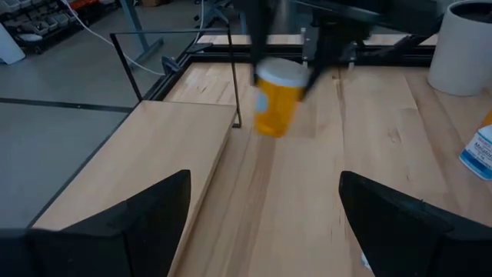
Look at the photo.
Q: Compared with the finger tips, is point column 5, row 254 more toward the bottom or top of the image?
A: Bottom.
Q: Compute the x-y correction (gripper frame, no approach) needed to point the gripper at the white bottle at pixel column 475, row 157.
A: 12.2 inches to the right, 3.3 inches down.
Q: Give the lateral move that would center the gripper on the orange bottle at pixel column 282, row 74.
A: 0.8 inches to the right.
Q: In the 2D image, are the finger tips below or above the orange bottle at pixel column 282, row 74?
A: Below.
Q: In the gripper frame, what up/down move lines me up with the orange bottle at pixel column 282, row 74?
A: 1.4 inches up.
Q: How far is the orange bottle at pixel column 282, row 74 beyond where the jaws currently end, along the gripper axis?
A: Approx. 5.1 inches.
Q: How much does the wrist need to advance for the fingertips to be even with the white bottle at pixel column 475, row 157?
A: Approx. 8.8 inches.
